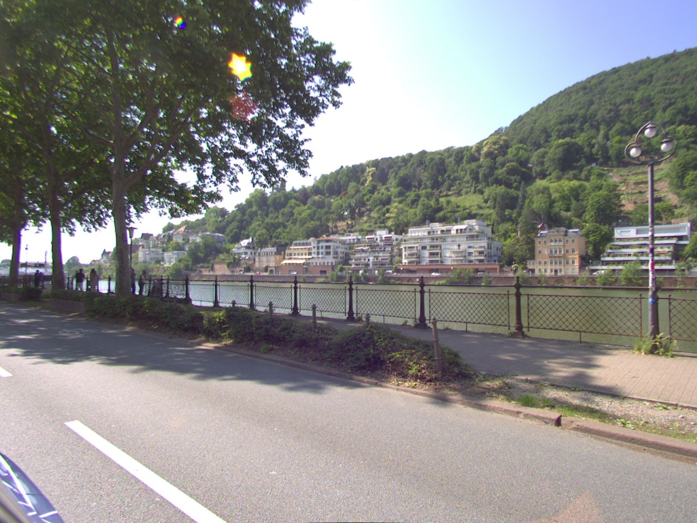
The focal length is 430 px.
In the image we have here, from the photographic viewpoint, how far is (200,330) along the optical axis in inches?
410

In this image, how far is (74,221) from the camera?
48.9 metres

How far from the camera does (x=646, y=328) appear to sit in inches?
309

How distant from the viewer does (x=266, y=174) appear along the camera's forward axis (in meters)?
22.9

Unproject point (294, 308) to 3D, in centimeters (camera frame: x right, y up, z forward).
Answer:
(-179, -151, 1441)

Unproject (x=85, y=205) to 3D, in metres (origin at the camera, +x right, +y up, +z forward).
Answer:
(-22.99, 4.76, 38.43)

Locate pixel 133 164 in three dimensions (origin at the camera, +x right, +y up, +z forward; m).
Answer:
(-12.88, 5.65, 26.27)

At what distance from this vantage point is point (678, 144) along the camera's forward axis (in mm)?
7145

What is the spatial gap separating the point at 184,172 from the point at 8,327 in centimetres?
2175

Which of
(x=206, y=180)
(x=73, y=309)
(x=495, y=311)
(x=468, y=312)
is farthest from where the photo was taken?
(x=206, y=180)

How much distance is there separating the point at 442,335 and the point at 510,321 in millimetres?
1527

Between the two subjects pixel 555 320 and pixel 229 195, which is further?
pixel 229 195

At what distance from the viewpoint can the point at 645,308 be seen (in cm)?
781

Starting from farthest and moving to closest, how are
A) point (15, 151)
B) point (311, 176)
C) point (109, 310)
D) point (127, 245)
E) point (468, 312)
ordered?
point (15, 151) > point (311, 176) > point (127, 245) > point (109, 310) > point (468, 312)

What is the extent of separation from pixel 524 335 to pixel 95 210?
3996 centimetres

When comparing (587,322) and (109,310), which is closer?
(587,322)

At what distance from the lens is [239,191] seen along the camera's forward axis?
24.2 meters

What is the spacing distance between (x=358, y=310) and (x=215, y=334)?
4.30 m

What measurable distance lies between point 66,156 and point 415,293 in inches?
1045

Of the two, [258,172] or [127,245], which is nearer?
[127,245]

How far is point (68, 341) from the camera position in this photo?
1004 cm

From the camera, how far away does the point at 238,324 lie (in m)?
9.39

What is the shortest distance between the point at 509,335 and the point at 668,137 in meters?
4.64
